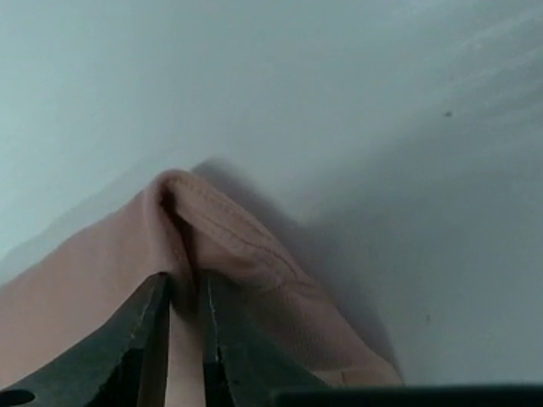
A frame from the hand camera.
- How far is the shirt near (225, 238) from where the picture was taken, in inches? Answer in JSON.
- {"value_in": 6.0}
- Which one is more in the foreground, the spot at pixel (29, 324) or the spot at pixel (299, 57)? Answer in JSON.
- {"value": "spot at pixel (299, 57)"}
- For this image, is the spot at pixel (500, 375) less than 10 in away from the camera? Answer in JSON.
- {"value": true}
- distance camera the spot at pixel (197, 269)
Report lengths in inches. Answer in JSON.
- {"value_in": 6.3}
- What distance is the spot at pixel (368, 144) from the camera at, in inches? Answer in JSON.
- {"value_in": 5.6}
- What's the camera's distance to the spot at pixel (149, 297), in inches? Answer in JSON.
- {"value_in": 4.8}
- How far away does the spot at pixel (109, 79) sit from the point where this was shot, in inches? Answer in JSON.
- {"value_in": 6.3}
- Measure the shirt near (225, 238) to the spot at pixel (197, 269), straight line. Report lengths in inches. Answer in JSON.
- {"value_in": 0.5}
